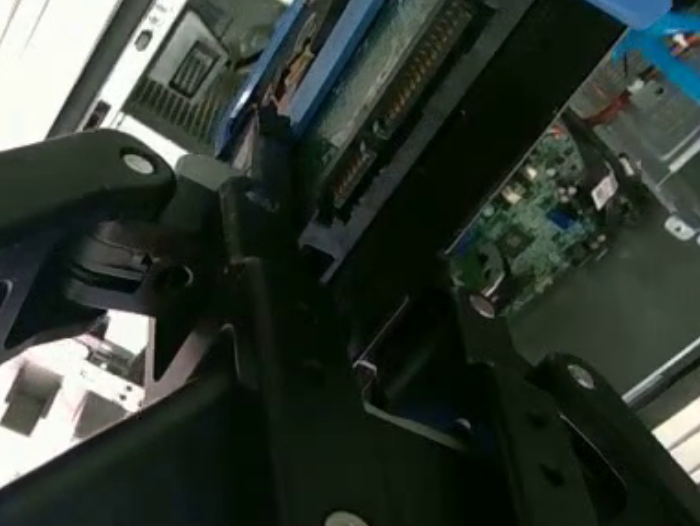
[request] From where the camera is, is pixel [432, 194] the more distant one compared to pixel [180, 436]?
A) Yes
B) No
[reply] A
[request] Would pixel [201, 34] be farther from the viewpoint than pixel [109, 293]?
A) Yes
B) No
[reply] A
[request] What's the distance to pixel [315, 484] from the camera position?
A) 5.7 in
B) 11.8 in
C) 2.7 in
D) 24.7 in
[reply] C
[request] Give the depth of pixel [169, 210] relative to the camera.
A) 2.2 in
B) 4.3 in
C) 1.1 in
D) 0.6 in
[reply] B
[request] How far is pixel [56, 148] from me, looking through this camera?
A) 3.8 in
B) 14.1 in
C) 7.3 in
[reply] A
